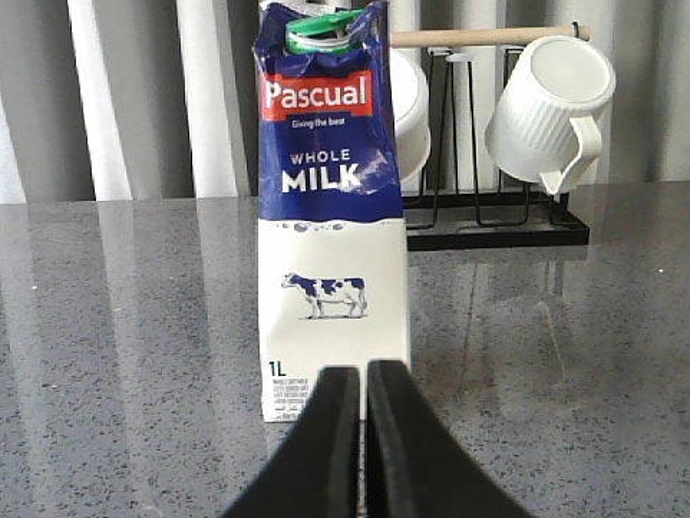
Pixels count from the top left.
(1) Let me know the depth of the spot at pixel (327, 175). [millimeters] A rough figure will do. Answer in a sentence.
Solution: It's roughly 307mm from the lens.
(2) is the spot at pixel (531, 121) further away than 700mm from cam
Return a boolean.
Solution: false
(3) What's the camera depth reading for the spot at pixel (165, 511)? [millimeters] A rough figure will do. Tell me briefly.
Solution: Approximately 316mm.
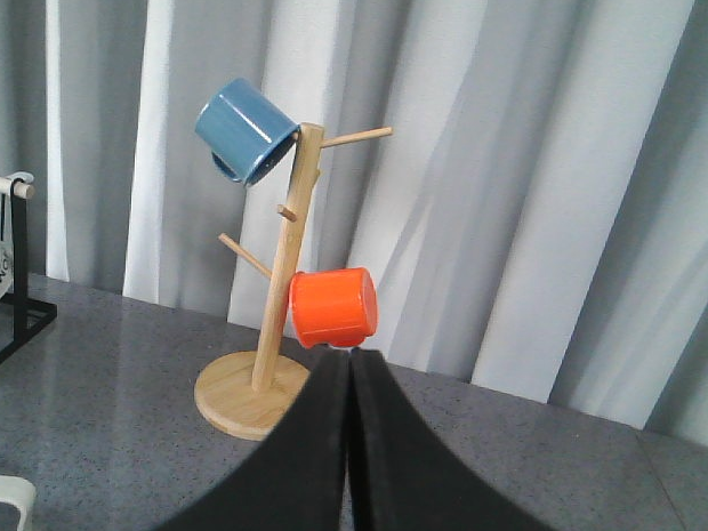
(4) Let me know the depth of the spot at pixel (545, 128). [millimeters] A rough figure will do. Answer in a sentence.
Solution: It's roughly 601mm from the lens.
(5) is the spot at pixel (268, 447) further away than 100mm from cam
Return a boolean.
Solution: false
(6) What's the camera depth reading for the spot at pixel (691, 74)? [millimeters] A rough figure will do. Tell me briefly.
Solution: Approximately 558mm.
